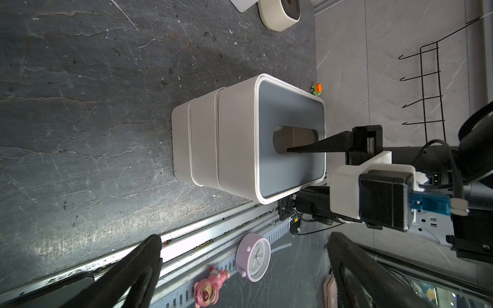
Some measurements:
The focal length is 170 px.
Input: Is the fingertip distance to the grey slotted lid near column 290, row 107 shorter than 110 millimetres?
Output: no
